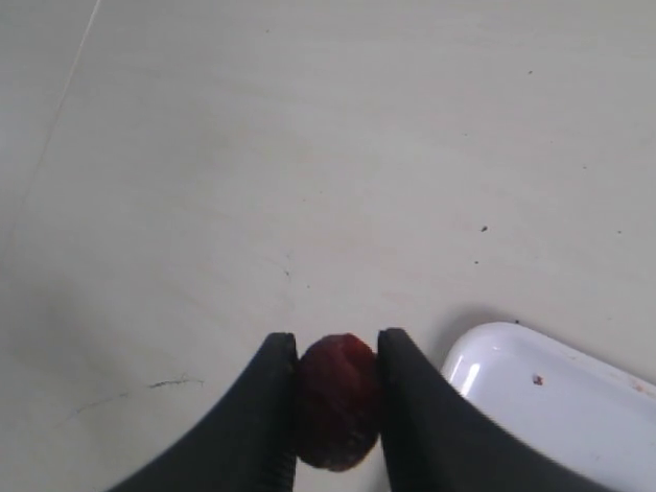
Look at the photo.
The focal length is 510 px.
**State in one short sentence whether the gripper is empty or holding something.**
The gripper is holding a dark red, rounded object between its fingers.

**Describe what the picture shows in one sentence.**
A gripper with two dark fingers holds a dark red, wrinkled-looking object above a pale, speckled surface, with part of a white tray or dish at the lower right.

**Is the point at (234, 426) nearer to the point the photo was taken from than the point at (589, 215)? (Y/N)**
Y.

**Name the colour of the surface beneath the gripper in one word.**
White

**Depth of the point at (585, 362) minus depth of the point at (293, 437)? Roughly is fine.**
The point at (585, 362) is farther by 6 inches.

**Camera distance of the point at (296, 311)? Roughly is fine.**
14 inches from the camera.

**Which one is closer up, the point seen at (335, 404) or the point at (289, 97)?**
Looks like the point seen at (335, 404).

